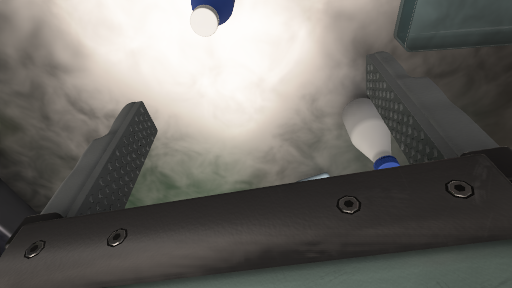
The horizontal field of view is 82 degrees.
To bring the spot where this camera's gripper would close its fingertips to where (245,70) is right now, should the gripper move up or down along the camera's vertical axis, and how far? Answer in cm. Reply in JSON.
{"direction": "up", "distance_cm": 8.4}

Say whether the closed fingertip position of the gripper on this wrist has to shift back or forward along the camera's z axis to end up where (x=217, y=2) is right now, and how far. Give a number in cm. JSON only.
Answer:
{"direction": "forward", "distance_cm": 16.3}

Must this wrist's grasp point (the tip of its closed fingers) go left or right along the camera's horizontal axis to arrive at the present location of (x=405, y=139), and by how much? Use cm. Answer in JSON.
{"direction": "right", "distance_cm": 5.4}

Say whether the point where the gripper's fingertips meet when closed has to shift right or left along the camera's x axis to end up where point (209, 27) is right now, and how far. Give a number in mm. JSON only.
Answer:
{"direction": "left", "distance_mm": 45}

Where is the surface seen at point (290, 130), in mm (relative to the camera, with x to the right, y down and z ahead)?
(59, -23, 508)

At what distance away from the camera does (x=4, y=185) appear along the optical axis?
1.908 feet

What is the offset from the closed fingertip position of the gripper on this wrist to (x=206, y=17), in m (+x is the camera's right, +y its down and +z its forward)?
(-0.047, -0.098, 0.138)

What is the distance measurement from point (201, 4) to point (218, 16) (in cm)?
2.4

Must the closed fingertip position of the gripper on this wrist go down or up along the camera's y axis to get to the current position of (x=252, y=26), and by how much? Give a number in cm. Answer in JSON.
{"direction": "up", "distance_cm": 13.4}

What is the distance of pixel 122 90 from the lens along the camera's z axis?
46.0 cm

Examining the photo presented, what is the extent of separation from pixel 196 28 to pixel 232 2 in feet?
0.253

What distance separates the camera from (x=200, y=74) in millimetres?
444

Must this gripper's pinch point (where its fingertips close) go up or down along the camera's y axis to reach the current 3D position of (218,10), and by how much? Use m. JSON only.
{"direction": "up", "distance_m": 0.116}

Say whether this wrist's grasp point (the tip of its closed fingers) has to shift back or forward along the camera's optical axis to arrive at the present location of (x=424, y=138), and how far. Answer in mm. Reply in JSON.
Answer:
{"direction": "back", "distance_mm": 60}

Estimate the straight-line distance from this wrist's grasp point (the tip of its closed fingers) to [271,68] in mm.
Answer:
301

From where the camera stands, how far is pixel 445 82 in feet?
1.486

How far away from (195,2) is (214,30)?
1.98 inches

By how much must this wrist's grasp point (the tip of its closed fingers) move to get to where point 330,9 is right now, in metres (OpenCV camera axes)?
(0.099, -0.151, 0.237)

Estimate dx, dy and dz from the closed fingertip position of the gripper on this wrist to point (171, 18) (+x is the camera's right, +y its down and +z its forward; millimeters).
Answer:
(-111, -142, 244)

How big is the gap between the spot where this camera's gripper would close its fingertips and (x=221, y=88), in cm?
31.8
